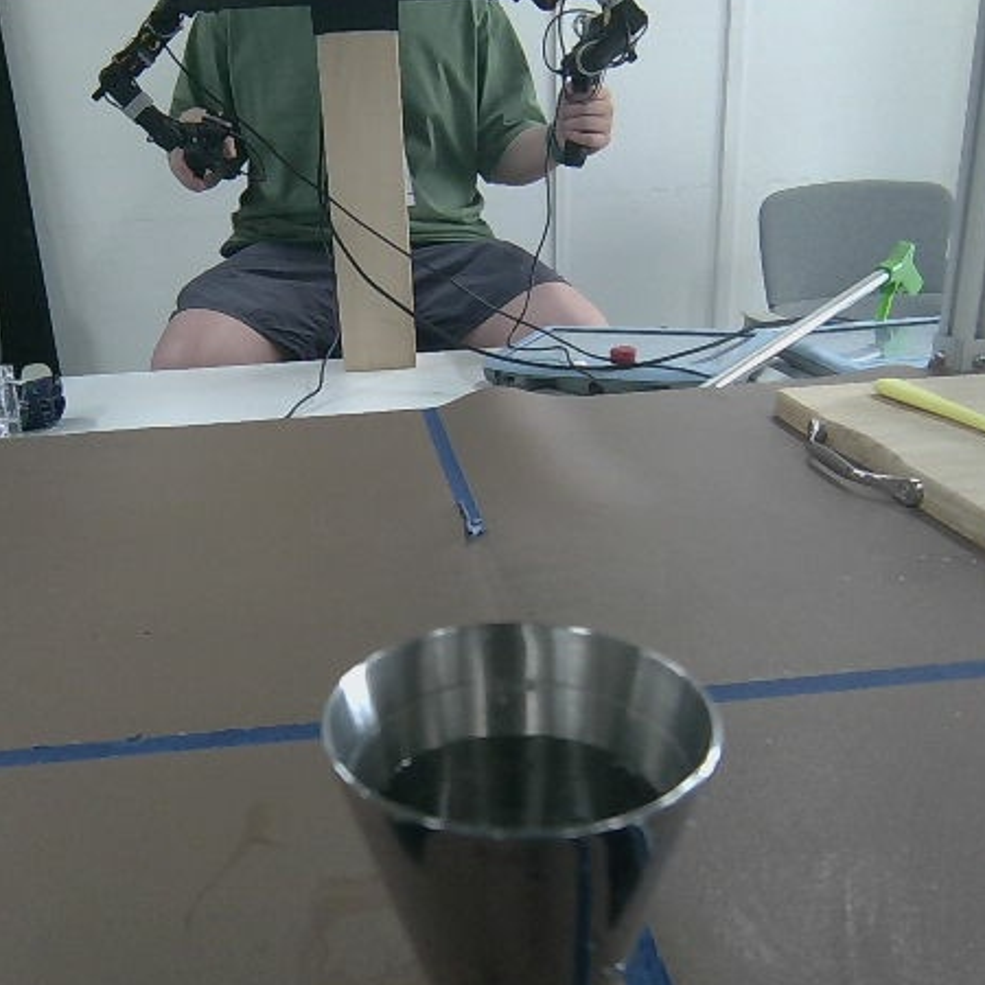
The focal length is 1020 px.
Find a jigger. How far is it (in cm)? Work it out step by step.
Location: (519, 765)
Endpoints: (474, 626), (622, 960)
Size in the image = sqrt((622 - 474)^2 + (960 - 626)^2) = 365 px
Actual size: about 4.5 cm
Distance from the camera = focal length * actual size / size in the image = 1020 * 4.5 / 365 = 12.6 cm
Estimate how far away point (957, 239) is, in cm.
68.8
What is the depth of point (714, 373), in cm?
107.8
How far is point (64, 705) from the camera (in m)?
0.362
